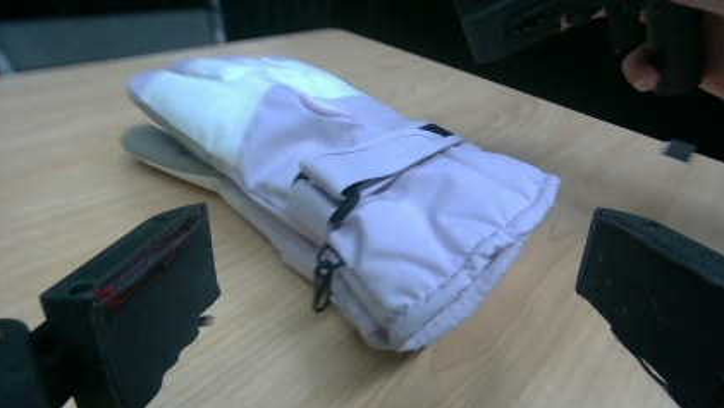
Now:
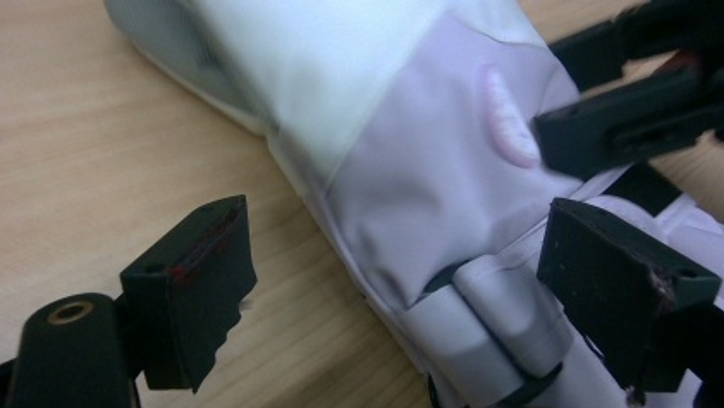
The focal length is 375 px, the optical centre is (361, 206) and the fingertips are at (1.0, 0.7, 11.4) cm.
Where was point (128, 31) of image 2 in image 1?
[134, 153]
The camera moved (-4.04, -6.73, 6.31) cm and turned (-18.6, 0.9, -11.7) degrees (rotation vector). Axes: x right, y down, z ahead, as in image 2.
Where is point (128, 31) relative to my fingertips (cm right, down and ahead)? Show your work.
Same point in image 1: (134, 153)
Lens distortion: small
Without the rotation = (134, 153) rotated by (18.6, -0.9, 11.7) degrees = (126, -38)
Disparity in y = -38 - 31 = -69 px
Pixels from centre = -38 - 206 = -244 px
Depth = (focal length × move down - pixels from centre × move ahead) / disparity = (375 × (-6.73) - (-244) × 6.31) / (-69) = (-2523.75 - (-1539.64)) / (-69) = -984.11 / (-69) = 14.3 cm
Right of the camera = (x - centre x) × depth / focal length = (128 - 361) × 14.3 / 375 = -8.9 cm
Down from the camera = (y - centre y) × depth / focal length = (31 - 206) × 14.3 / 375 = -6.7 cm
Offset = (right, down, depth) - fingertips = (-8.9, -6.7, 14.3) - (1.0, 0.7, 11.4) = (-9.9, -7.4, 2.9) cm
Between the fingers? no
